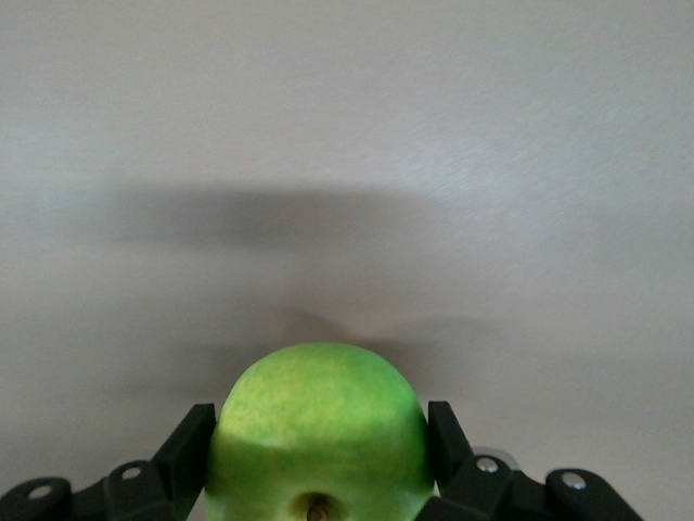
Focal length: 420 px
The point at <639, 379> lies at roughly 21 centimetres from the camera.
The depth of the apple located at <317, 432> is 13 centimetres.
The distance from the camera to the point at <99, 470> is 24 centimetres.
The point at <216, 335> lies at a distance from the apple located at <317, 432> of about 12 centimetres.
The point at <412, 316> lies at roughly 22 centimetres from the camera.
